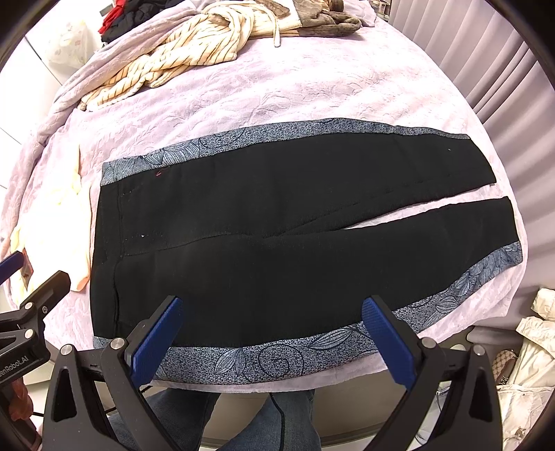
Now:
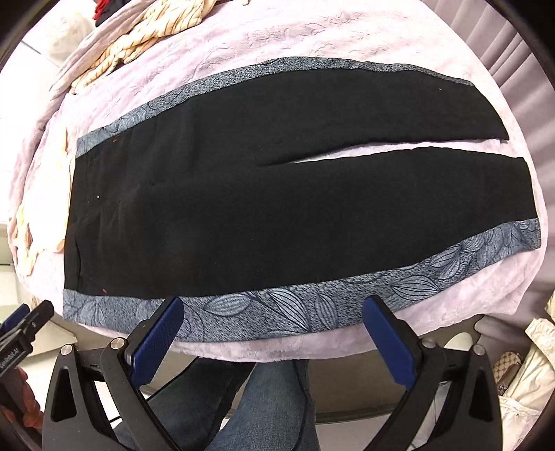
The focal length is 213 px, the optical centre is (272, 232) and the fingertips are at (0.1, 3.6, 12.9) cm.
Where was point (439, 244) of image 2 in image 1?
[458, 273]
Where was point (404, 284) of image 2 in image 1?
[441, 303]
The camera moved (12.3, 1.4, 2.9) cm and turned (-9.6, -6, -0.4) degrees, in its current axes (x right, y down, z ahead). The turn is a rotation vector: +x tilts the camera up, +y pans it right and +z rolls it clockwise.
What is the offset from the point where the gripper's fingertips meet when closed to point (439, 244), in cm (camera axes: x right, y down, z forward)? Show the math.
Match in image 1: (458, 273)
Lens distortion: too large to triangulate
Depth by eye ≈ 15.9 cm
Right of the camera ≈ 16.3 cm
Down from the camera ≈ 1.2 cm
From the fingertips = (right, down, depth) - fingertips = (16.3, 1.2, 15.9) - (0.1, 3.6, 12.9) = (16.2, -2.4, 3.0) cm
Between the fingers? no
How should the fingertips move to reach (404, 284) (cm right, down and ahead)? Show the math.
Match in image 1: (441, 303)
Lens distortion: too large to triangulate
Depth by eye ≈ 16.4 cm
Right of the camera ≈ 12.2 cm
Down from the camera ≈ 4.8 cm
From the fingertips = (right, down, depth) - fingertips = (12.2, 4.8, 16.4) - (0.1, 3.6, 12.9) = (12.1, 1.2, 3.5) cm
Between the fingers? no
